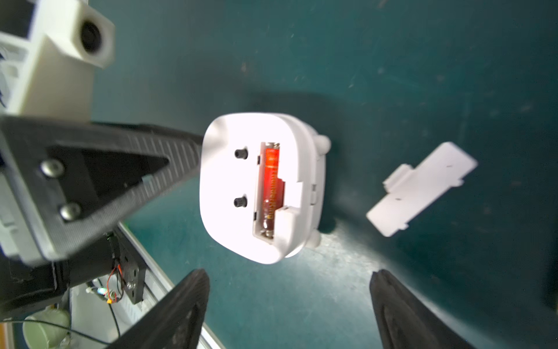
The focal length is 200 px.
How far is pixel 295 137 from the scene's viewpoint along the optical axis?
10.9cm

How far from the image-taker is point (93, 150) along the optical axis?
0.104 meters

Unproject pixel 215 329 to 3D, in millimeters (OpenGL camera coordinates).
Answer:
(-72, -159, -210)

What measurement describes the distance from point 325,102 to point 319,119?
0.038 ft

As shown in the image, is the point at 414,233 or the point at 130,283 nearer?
the point at 414,233

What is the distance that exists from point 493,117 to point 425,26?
0.194 ft

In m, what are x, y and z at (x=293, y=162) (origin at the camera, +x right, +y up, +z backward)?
(0.006, 0.005, -0.109)

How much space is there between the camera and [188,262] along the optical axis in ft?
0.772

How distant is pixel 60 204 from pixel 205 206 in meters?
0.072

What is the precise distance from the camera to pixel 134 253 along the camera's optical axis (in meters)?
0.306

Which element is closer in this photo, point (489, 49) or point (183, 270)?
point (489, 49)

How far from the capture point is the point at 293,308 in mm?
158

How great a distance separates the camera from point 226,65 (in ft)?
0.642

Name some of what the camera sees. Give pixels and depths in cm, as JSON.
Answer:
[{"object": "loose white compartment cover", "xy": [419, 190], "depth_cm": 11.3}, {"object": "red-orange battery", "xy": [271, 181], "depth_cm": 12.0}]

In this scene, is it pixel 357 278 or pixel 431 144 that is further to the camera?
pixel 357 278

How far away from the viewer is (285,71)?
0.523 ft

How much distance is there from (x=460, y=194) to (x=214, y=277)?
22.1cm

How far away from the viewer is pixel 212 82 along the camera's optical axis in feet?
0.680
